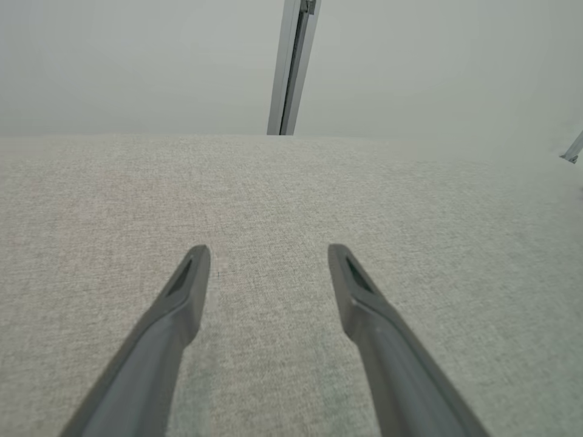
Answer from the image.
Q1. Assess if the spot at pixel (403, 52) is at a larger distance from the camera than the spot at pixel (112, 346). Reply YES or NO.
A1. YES

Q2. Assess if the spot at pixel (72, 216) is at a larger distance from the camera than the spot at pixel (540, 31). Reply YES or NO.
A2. NO

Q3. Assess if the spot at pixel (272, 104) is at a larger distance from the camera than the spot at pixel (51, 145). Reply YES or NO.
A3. YES

